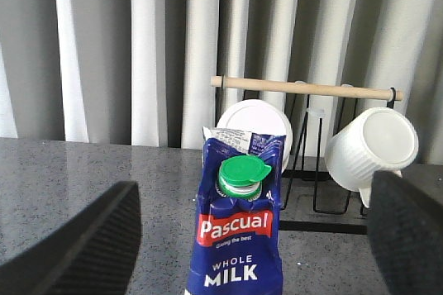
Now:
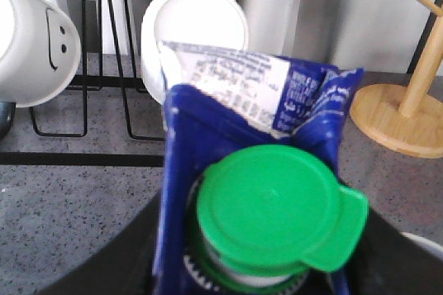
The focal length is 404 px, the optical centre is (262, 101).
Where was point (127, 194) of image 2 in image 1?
[326, 250]
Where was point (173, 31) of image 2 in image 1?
[373, 136]
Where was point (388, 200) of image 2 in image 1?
out of view
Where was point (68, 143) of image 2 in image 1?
hidden
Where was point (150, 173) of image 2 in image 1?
[334, 236]
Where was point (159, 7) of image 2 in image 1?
[365, 121]
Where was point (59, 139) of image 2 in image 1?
hidden
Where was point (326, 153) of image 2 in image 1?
on the gripper
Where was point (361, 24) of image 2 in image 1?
out of view
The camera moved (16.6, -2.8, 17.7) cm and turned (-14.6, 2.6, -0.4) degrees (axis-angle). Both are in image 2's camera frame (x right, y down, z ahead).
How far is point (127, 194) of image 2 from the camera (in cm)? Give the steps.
In image 1: (326, 250)
Lens distortion: small
With the camera's turn undone = (326, 250) rotated by (14.6, -2.6, 0.4) degrees = (304, 141)
Disparity in x = 304 − 127 = 177 px
Pixels from centre = 304 − 262 = 42 px
Depth = (focal length × move right − pixels from centre × move ahead) ÷ disparity = (404 × 16.6 − 42 × 17.7) ÷ 177 = (6706.4 − 743.4) ÷ 177 = 5963 ÷ 177 = 33.7 cm
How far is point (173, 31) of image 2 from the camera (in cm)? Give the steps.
In image 1: (373, 136)
Lens distortion: small
With the camera's turn undone = (373, 136) rotated by (14.6, -2.6, 0.4) degrees = (355, 33)
Disparity in x = 355 − 173 = 182 px
Pixels from centre = 355 − 262 = 93 px
Depth = (focal length × move right − pixels from centre × move ahead) ÷ disparity = (404 × 16.6 − 93 × 17.7) ÷ 182 = (6706.4 − 1646.1) ÷ 182 = 5060.3 ÷ 182 = 27.8 cm
